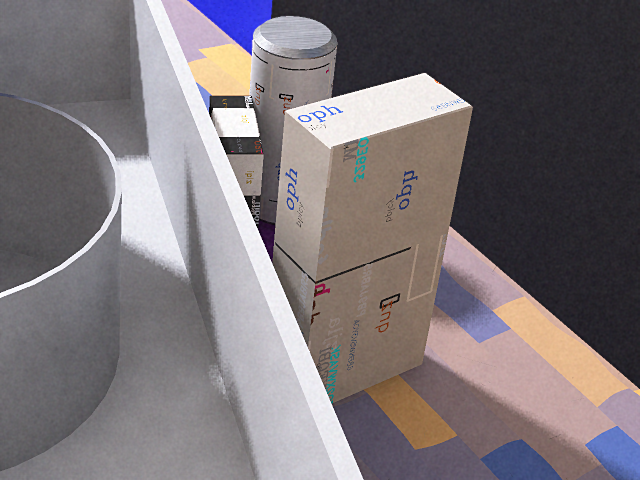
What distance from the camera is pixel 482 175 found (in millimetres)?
1179

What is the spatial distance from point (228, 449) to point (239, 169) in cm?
17.0

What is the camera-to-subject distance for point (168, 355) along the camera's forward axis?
2.162 ft

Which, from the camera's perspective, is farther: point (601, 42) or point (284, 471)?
point (601, 42)

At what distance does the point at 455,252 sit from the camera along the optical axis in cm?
77.0

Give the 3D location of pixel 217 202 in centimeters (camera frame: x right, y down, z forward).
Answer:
(-5.5, -2.0, 60.8)

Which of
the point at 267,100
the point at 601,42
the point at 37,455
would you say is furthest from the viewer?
the point at 601,42

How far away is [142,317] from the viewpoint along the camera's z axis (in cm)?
68.3

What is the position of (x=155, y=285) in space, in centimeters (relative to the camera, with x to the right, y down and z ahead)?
(-10.3, 2.8, 70.8)

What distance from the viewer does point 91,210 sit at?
65.7cm

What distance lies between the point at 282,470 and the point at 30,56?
17.33 inches

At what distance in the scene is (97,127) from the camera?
2.784 ft

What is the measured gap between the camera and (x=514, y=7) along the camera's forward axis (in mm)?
1070

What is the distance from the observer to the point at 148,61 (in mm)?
782

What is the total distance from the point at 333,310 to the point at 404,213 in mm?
63

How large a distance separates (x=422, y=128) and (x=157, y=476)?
0.734ft

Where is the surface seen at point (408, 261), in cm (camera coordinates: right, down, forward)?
(4.7, 1.2, 60.9)

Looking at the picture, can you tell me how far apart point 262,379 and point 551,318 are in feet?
0.809

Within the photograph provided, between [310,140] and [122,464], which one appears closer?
[310,140]

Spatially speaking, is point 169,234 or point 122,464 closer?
point 122,464

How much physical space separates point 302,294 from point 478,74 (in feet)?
2.002

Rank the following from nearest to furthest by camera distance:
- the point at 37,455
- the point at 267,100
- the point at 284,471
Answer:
the point at 284,471, the point at 37,455, the point at 267,100

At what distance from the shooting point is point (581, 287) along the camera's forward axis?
1.098 metres
